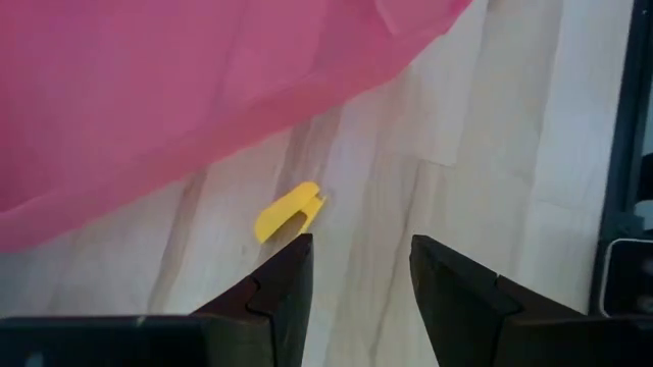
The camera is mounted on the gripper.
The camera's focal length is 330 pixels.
**what depth is the spot at pixel (421, 39) at**
Relative to the camera, the spot at pixel (421, 39) sits at a depth of 14.4 centimetres.

**depth of the spot at pixel (456, 153)**
By my estimate, the spot at pixel (456, 153) is 18.7 centimetres from the camera.

**Please give distance of the spot at pixel (309, 189) from the spot at pixel (421, 39).**
Straight-line distance, the spot at pixel (309, 189) to the spot at pixel (421, 39): 8.5 centimetres.

**depth of the spot at pixel (309, 189)**
From the viewpoint of this photo, the spot at pixel (309, 189) is 16.4 centimetres away.

